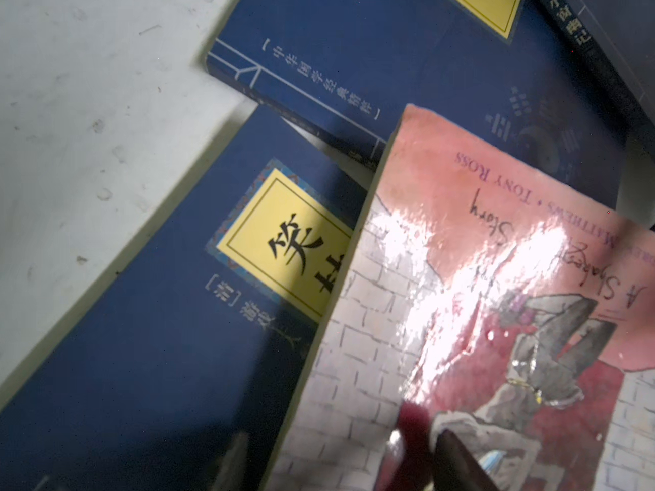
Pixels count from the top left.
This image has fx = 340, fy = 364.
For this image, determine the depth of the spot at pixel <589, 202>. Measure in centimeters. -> 11.0 centimeters
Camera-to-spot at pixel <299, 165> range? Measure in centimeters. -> 11.2 centimeters
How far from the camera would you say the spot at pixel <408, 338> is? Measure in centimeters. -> 9.7 centimeters
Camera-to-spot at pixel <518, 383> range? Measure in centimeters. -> 10.2 centimeters
